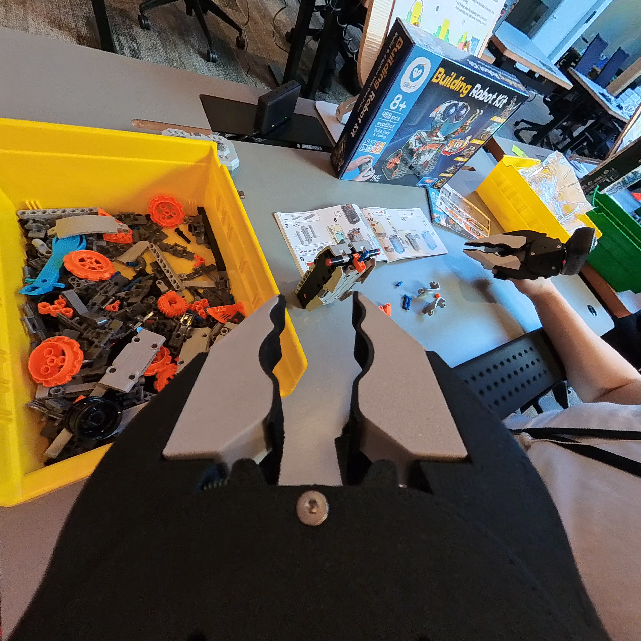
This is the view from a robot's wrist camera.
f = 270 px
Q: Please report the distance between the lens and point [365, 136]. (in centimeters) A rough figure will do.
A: 47 cm.
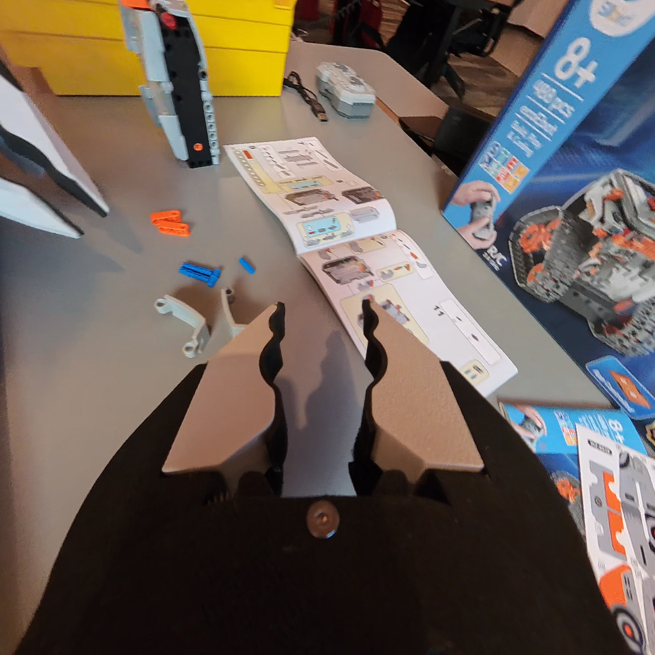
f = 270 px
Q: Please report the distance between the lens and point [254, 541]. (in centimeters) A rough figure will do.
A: 5 cm.
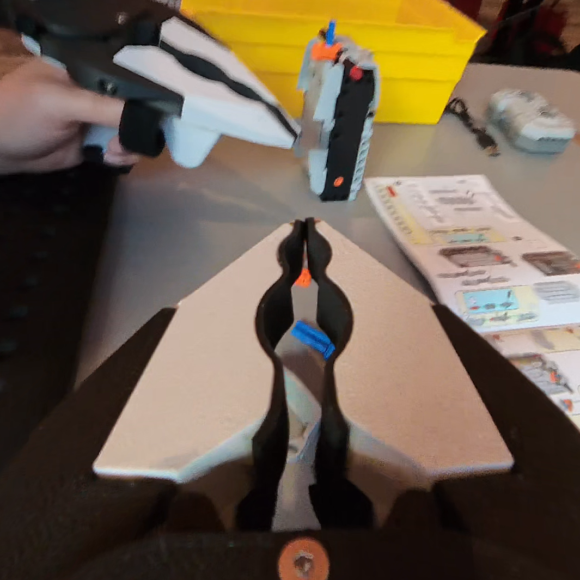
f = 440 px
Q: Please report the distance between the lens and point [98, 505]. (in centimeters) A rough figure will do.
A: 6 cm.
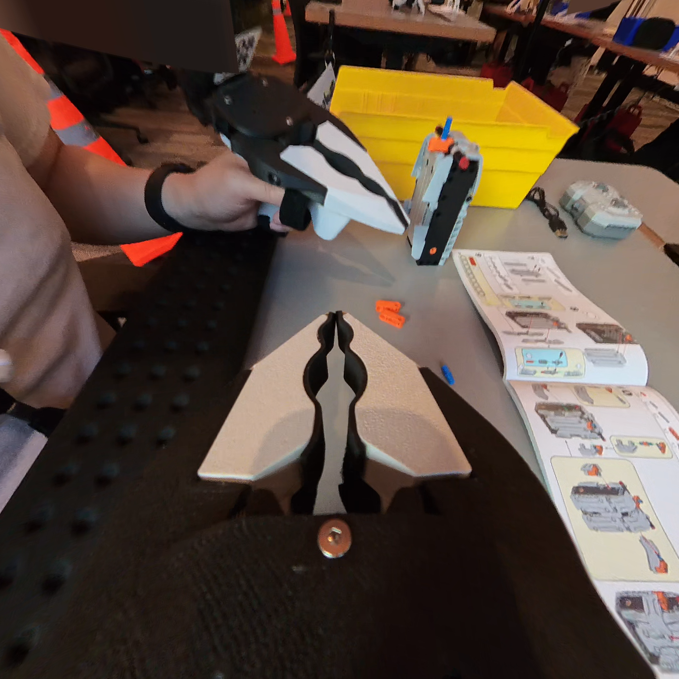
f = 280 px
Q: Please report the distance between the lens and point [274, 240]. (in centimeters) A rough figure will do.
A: 32 cm.
